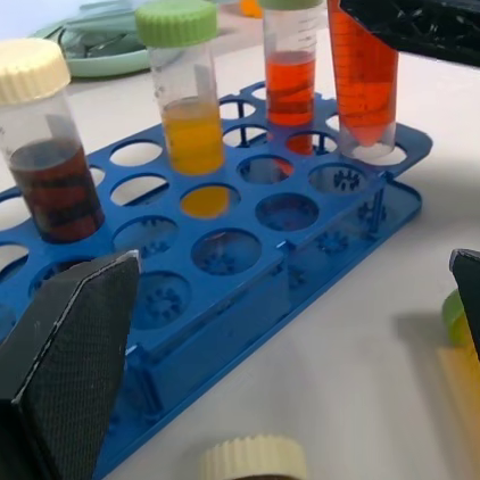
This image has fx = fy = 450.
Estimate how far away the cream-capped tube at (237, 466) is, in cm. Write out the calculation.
Real size ~ 3.2 cm
Opposite edges: (199, 466), (306, 466)
Size in the image = 306 - 199 = 107 px
Distance = focal length * real size / size in the image = 450 * 3.2 / 107 = 13.5 cm
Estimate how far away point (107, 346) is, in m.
0.08
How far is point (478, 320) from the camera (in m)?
0.09
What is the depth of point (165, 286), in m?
0.17
